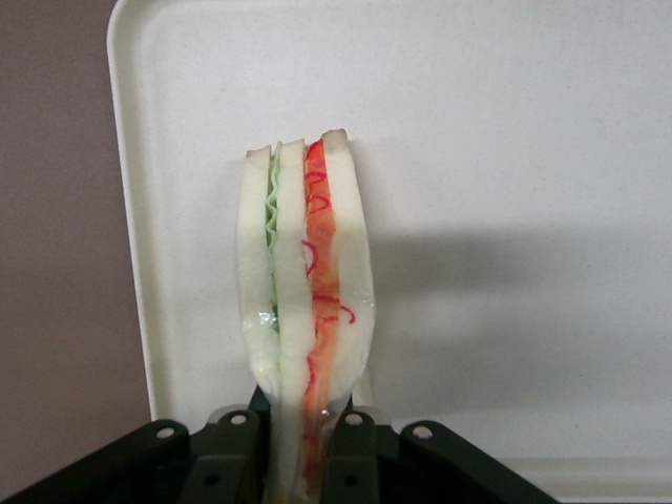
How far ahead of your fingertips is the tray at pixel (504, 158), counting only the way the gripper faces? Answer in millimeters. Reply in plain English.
The along-axis distance from the fingertips to the tray at pixel (504, 158) works out to 50 mm.
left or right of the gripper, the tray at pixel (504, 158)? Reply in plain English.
To line up with the tray at pixel (504, 158), the gripper must shift right.
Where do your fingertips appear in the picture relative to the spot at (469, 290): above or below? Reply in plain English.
In the picture, the fingertips are below the spot at (469, 290).
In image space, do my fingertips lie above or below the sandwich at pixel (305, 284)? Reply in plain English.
In the photo, the fingertips are below the sandwich at pixel (305, 284).
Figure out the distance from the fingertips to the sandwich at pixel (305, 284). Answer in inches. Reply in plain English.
From the end effector fingertips to the sandwich at pixel (305, 284) it is 2.2 in.
